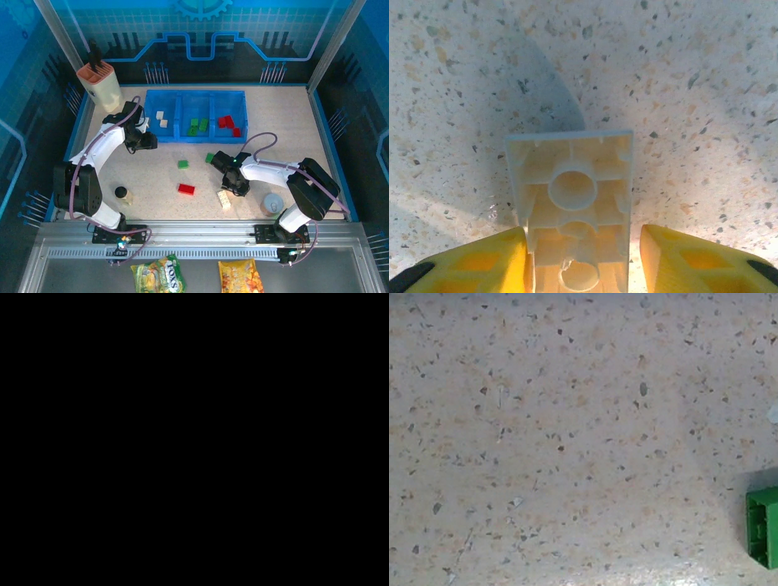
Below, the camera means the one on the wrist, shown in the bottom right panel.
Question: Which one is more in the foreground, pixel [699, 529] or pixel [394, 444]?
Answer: It's pixel [394, 444].

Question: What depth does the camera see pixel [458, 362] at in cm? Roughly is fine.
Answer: Close to 18 cm.

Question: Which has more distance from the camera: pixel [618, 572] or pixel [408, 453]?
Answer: Pixel [618, 572] is further.

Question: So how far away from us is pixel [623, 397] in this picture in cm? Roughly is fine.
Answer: 20 cm, roughly.

